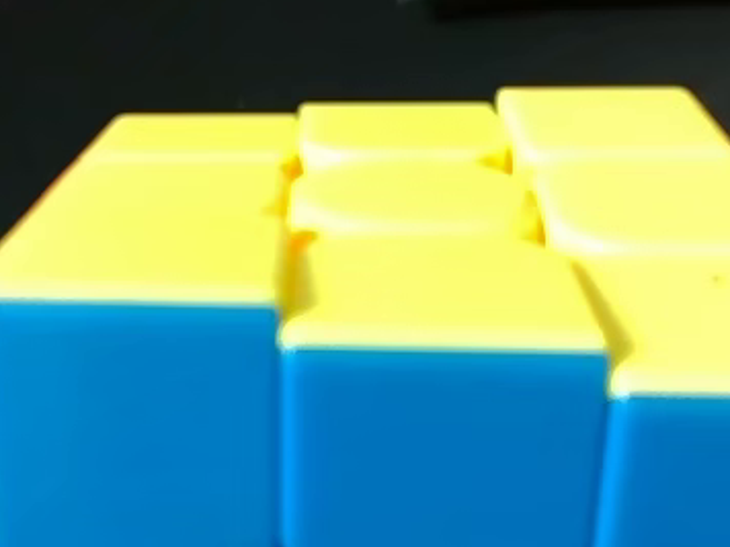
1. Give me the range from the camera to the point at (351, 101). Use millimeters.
I'd estimate 501mm.
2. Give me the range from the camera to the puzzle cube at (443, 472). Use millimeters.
I'd estimate 71mm.
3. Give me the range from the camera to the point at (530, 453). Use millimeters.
I'd estimate 70mm.
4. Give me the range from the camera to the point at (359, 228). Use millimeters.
I'd estimate 85mm.
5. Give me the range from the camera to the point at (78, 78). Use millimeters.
I'd estimate 547mm.
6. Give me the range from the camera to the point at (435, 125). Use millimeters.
I'd estimate 111mm.
